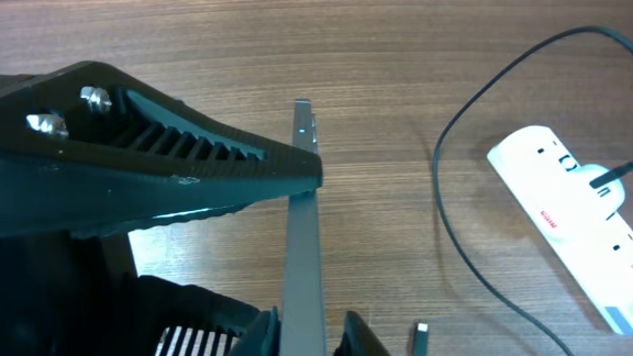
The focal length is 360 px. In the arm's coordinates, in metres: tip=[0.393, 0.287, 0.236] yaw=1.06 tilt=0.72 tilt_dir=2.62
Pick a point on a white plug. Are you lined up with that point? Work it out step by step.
White plug: pixel (609, 187)
Spot straight below the gripper: (309, 327)
Gap right in the picture ≈ 0.254 m
Gap up in the picture ≈ 0.102 m
Picture right, in the arm's axes = (cos(yaw), sin(yaw)) = (cos(1.06), sin(1.06)) = (0.489, 0.872)
Picture up, in the arm's axes = (-sin(yaw), cos(yaw)) = (-0.872, 0.489)
Move = gap right × picture right + gap up × picture up = 0.254 × (0.489, 0.872) + 0.102 × (-0.872, 0.489) = (0.035, 0.271) m
Goal = tip + move = (0.393, 0.287) + (0.035, 0.271) = (0.428, 0.558) m
Length of the move = √(0.035² + 0.271²) = 0.273 m
Lined up (within 0.02 m)? 0.273 ≥ 0.02, so no
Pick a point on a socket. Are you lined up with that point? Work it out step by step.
Socket: pixel (577, 235)
Spot straight below the gripper: (309, 327)
Gap right in the picture ≈ 0.244 m
Gap up in the picture ≈ 0.067 m
Picture right, in the arm's axes = (cos(yaw), sin(yaw)) = (cos(1.06), sin(1.06)) = (0.489, 0.872)
Picture up, in the arm's axes = (-sin(yaw), cos(yaw)) = (-0.872, 0.489)
Move = gap right × picture right + gap up × picture up = 0.244 × (0.489, 0.872) + 0.067 × (-0.872, 0.489) = (0.061, 0.246) m
Goal = tip + move = (0.393, 0.287) + (0.061, 0.246) = (0.454, 0.533) m
Length of the move = √(0.061² + 0.246²) = 0.253 m
Lined up (within 0.02 m)? 0.253 ≥ 0.02, so no
